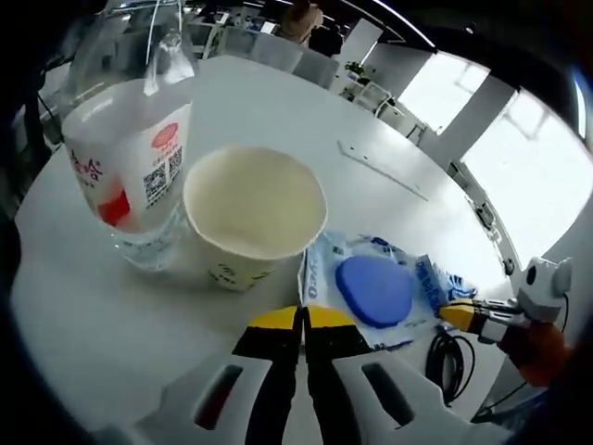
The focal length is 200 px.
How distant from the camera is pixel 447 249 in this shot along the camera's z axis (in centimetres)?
33.7

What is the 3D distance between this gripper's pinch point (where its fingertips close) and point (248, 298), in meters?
0.036

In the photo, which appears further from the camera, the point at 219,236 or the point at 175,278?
the point at 219,236

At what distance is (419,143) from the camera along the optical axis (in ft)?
3.819

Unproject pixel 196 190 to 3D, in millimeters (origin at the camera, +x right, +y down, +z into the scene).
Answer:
(-48, -14, 79)

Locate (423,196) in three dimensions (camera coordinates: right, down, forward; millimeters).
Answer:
(314, -65, 435)

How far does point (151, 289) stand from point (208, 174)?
9.0cm

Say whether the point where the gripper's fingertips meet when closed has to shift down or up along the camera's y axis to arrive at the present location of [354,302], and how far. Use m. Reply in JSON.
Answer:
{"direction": "down", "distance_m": 0.018}

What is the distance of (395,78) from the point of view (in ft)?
11.582

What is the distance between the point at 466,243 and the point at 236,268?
653 mm

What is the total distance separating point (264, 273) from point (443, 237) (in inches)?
16.79

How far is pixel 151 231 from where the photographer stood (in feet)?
0.231

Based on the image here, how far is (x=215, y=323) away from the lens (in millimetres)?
108

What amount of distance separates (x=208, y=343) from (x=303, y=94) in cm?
60.9

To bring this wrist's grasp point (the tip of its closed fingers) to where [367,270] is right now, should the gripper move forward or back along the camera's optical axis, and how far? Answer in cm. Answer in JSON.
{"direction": "forward", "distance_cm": 5.3}

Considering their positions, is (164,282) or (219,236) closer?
(164,282)

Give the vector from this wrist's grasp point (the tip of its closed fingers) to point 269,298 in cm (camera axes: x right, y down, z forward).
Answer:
(-2.2, 0.6, 1.2)

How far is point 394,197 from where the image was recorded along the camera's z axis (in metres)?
0.332

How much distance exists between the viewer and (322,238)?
18.5 cm

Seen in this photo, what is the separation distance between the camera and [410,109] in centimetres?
309.9

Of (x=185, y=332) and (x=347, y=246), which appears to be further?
(x=347, y=246)

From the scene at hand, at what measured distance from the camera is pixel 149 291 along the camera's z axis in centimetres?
9.6

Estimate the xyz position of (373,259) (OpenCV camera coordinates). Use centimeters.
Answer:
(7.4, 3.9, 19.0)

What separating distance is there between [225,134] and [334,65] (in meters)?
0.843

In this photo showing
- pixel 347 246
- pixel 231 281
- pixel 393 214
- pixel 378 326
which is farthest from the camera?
pixel 393 214

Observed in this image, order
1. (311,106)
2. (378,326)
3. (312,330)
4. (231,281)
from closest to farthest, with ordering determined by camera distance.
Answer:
(312,330), (231,281), (378,326), (311,106)

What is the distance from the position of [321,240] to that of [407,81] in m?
5.030
